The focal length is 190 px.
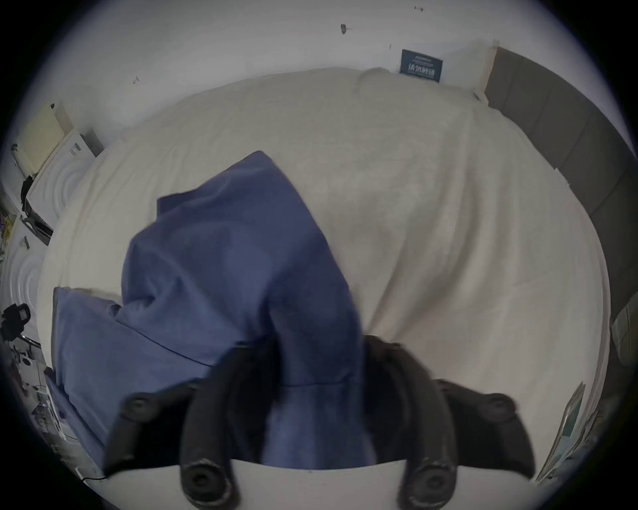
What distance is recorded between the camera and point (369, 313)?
10.3 centimetres

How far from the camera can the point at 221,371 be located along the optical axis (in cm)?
6.3

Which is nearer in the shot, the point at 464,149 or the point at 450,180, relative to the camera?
the point at 450,180

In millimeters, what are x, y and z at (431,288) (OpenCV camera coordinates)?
(70, 21, 104)

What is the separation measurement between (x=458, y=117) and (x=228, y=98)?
50.0cm

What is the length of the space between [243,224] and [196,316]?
76 mm

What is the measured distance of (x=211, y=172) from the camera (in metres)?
0.172

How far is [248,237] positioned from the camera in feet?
0.419

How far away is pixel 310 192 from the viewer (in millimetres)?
145

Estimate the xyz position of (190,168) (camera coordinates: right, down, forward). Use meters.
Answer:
(-0.157, -0.107, 0.182)

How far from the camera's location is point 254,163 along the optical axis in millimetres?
158

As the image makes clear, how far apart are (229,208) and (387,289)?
12.8 cm

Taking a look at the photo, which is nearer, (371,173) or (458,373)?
(458,373)

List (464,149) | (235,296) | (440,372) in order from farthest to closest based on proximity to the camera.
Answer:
(464,149) > (235,296) > (440,372)

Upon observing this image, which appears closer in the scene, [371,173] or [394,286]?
[394,286]

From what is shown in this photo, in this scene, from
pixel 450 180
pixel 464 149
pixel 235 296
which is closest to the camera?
pixel 235 296

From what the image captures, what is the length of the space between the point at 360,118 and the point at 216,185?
0.197 m

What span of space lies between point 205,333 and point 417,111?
39.0cm

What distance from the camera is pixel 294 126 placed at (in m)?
0.200

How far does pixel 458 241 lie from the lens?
0.115m

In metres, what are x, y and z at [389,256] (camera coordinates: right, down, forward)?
(0.046, 0.001, 0.116)

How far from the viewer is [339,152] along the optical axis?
16.7cm

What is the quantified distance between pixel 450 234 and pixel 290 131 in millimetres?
201
